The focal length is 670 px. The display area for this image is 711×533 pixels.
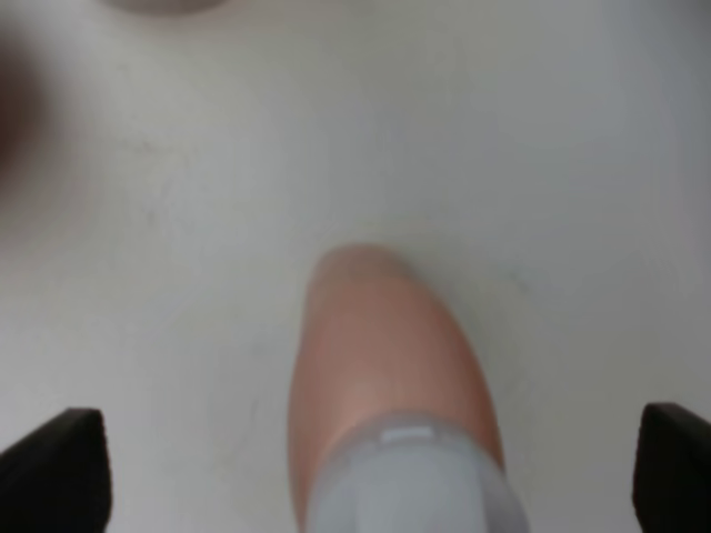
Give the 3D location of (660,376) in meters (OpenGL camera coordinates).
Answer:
(0.093, -0.032, -0.207)

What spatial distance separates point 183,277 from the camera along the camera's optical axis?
189mm

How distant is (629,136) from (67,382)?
176 mm

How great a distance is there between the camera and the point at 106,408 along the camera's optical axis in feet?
0.624

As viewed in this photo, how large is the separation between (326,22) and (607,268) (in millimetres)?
109

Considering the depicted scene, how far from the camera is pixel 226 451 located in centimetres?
19.5

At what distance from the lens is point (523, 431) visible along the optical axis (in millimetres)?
204

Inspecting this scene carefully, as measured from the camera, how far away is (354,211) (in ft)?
0.631

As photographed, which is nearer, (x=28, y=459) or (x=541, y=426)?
(x=28, y=459)

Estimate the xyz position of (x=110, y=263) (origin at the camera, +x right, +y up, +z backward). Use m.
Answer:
(-0.068, 0.002, -0.187)

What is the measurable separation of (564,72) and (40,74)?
0.145 metres

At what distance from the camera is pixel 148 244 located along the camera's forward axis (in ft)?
0.615

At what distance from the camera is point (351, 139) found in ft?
0.623

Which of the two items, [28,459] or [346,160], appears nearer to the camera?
[28,459]

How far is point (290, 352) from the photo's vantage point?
19.4 cm

